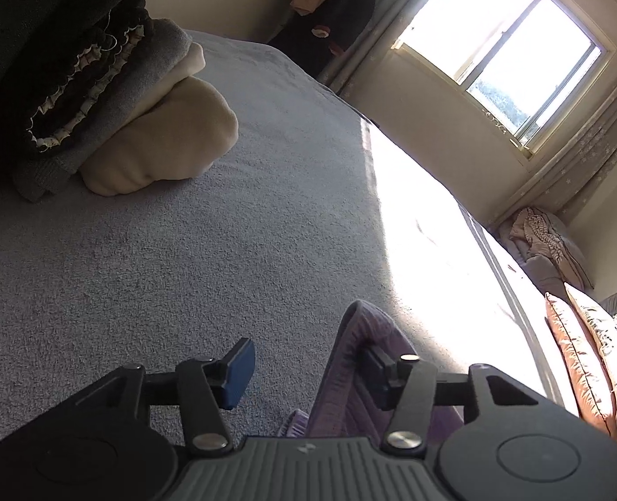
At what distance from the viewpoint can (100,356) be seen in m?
0.158

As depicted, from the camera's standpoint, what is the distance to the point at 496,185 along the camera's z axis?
2.077m

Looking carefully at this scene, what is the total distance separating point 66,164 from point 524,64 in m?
2.758

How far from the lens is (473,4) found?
1697 mm

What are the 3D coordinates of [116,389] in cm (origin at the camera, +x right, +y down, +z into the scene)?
(-5.6, 4.0, 7.7)

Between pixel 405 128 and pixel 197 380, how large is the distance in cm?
236.1

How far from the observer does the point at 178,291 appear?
0.746ft

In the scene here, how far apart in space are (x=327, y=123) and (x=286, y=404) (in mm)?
802

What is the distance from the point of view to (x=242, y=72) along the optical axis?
775 mm

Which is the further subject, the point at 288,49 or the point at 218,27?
the point at 288,49

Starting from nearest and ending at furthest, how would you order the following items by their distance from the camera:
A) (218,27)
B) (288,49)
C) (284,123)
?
(284,123)
(218,27)
(288,49)

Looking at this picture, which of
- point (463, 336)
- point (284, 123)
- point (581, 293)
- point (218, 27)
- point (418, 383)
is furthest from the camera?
point (218, 27)

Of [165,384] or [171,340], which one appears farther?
[171,340]

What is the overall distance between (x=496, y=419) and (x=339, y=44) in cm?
225.8

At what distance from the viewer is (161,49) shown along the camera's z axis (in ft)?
0.674

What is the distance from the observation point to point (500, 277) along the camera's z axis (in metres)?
0.904

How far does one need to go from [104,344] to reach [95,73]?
0.609ft

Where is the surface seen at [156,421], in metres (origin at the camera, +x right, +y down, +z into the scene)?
(-0.085, 0.094, 0.152)

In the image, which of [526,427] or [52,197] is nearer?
[526,427]

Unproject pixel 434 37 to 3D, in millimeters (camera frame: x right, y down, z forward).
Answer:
(923, -1572, 1926)

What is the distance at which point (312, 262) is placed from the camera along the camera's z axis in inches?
14.01

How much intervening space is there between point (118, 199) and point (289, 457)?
273 mm

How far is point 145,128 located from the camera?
0.246m
